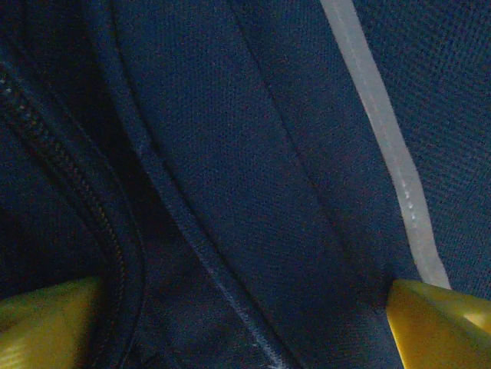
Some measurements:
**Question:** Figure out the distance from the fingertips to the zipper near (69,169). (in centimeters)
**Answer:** 6.2 centimeters from the fingertips.

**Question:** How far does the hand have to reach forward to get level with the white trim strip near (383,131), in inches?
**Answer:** About 0.9 inches along the axis.

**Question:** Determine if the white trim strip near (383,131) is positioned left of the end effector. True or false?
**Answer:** false

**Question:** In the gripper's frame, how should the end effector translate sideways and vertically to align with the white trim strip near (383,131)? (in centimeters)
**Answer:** It's 4.1 centimeters right and 4.6 centimeters up in the gripper's frame.

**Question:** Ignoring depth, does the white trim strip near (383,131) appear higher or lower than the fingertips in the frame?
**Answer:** The white trim strip near (383,131) is higher in the frame.

